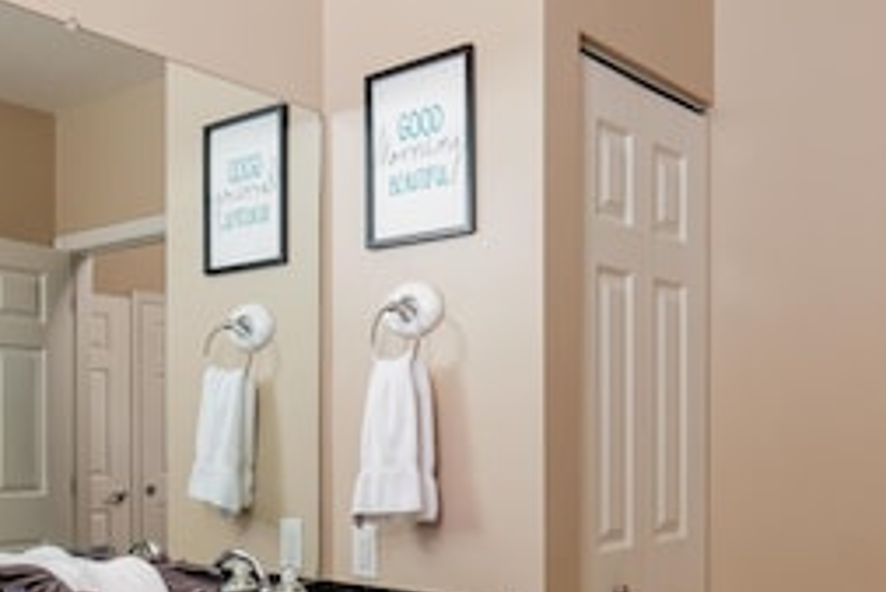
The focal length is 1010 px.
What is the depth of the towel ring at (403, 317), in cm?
209.6
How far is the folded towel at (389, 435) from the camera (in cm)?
203.1
